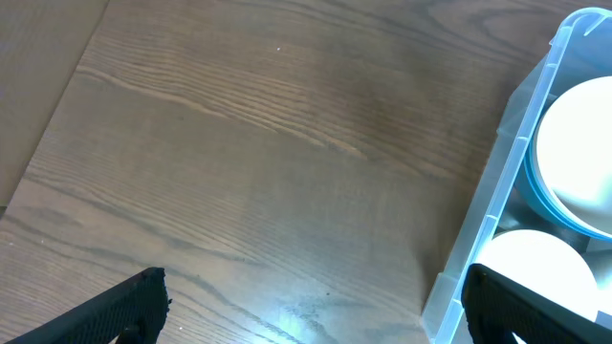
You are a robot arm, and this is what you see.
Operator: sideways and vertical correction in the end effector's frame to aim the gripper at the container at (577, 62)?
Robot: 31.3 cm to the right / 3.0 cm up
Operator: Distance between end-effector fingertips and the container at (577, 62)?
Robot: around 44.0 cm
